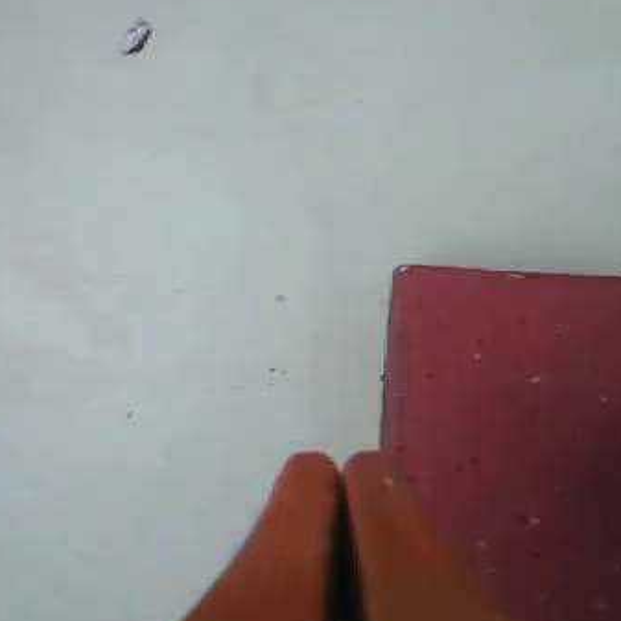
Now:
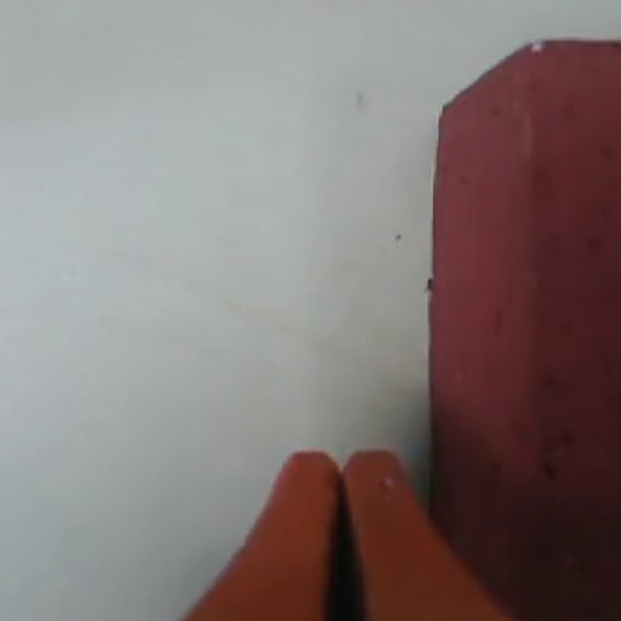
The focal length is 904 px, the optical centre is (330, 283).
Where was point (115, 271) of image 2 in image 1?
out of view
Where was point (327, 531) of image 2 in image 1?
on the gripper
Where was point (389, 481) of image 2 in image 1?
on the gripper
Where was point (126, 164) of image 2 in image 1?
out of view
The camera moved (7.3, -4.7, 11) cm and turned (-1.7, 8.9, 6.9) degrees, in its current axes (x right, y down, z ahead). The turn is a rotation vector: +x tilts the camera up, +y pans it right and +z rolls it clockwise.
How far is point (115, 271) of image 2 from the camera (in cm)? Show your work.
In image 1: out of view, so can't triangulate
Depth: about 15.3 cm
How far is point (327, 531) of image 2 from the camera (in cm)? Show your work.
In image 1: it moves with the camera, so can't triangulate
Depth: about 9.4 cm
